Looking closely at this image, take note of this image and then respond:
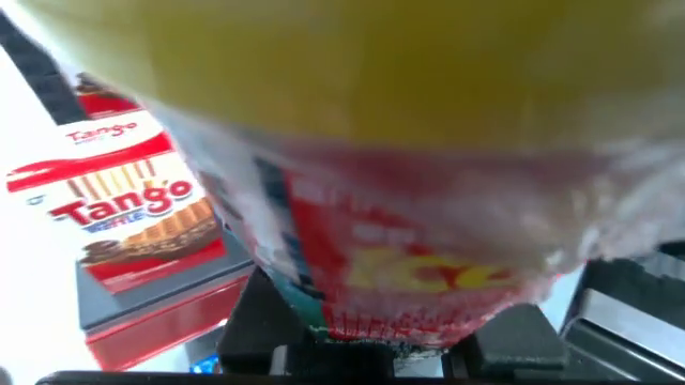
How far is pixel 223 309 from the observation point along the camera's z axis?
31.2 cm

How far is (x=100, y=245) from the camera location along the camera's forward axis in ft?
0.81

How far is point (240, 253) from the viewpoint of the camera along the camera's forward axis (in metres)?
0.32

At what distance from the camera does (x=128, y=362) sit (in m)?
0.29

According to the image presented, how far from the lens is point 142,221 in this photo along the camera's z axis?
0.25 meters
